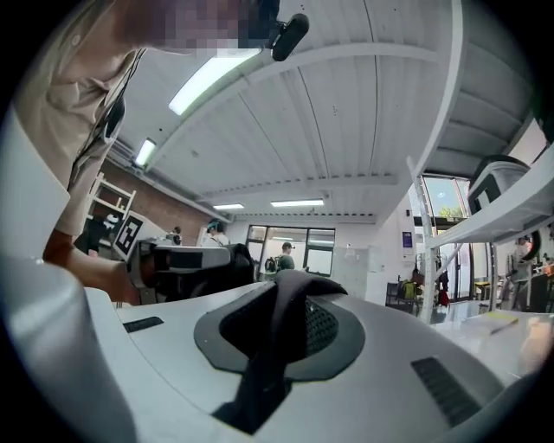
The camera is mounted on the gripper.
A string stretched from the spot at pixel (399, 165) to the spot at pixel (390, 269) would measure 267cm.
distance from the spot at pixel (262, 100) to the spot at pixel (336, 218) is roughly 361cm
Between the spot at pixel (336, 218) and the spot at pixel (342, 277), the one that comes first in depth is the spot at pixel (342, 277).
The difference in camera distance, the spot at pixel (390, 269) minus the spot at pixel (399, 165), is 119cm.
